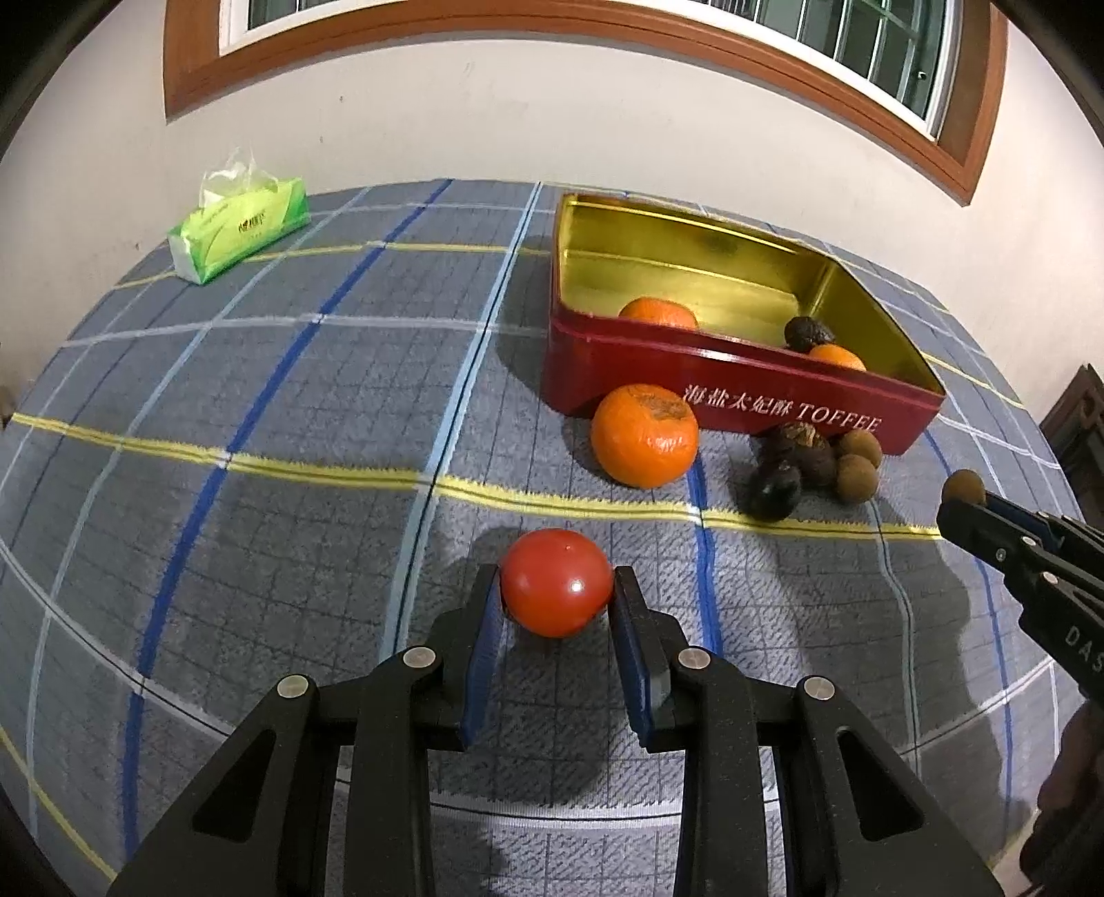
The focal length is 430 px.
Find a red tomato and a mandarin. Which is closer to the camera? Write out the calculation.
Red tomato: pixel (557, 577), depth ~ 10.3 cm
Mandarin: pixel (642, 428), depth ~ 14.8 cm
Compare the depths: 10.3 < 14.8
Answer: red tomato
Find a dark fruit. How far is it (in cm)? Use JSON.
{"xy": [776, 484], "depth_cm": 15.1}
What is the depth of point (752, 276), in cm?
29.6
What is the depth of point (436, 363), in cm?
20.0
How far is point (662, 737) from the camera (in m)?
0.062
